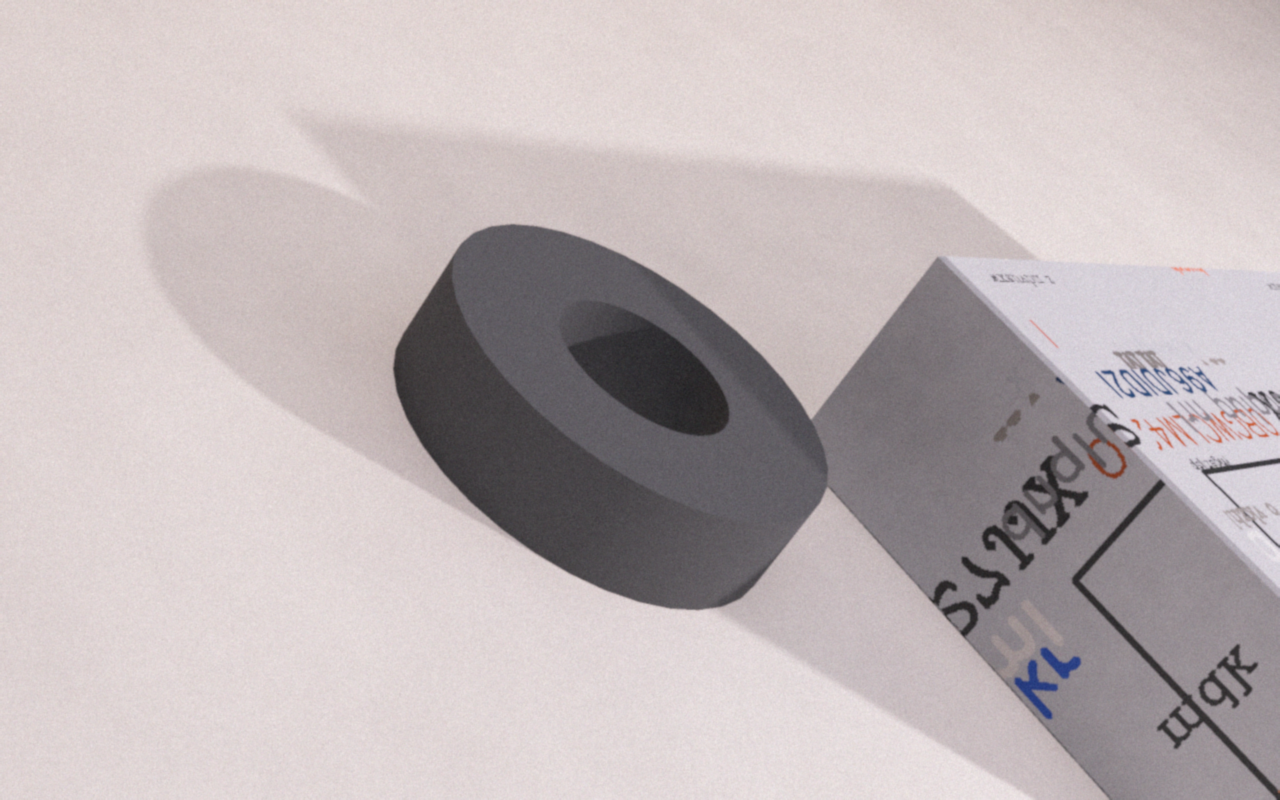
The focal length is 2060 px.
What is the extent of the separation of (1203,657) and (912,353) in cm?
7.3

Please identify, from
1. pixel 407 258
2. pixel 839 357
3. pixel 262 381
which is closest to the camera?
pixel 262 381

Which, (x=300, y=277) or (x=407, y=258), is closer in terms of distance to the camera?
(x=300, y=277)

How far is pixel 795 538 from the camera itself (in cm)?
35.5

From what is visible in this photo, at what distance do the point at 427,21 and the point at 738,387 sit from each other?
0.471ft

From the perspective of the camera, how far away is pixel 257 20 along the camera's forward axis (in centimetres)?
39.6

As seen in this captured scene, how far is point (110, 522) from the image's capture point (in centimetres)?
25.7

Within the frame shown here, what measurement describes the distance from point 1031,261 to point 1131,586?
0.073 meters

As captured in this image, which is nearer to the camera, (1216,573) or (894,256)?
(1216,573)

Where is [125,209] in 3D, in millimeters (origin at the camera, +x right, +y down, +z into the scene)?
(-79, -29, 316)

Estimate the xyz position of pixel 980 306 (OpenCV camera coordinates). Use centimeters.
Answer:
(5.9, -1.6, 35.6)

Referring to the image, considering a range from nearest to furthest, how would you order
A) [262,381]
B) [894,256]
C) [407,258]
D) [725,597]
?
[262,381] → [725,597] → [407,258] → [894,256]

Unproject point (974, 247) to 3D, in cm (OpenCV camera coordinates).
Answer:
(8.7, -3.9, 53.4)

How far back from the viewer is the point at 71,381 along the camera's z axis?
10.83 inches

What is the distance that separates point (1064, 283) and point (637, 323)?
0.092 m

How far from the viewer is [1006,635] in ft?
1.166

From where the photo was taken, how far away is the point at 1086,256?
1.917 ft

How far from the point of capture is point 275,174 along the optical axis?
352 millimetres

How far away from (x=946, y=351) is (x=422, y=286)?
92mm

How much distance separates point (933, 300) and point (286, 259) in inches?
4.43

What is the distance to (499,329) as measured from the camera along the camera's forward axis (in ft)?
1.021

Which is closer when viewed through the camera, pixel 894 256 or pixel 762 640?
pixel 762 640

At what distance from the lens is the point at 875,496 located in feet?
1.216
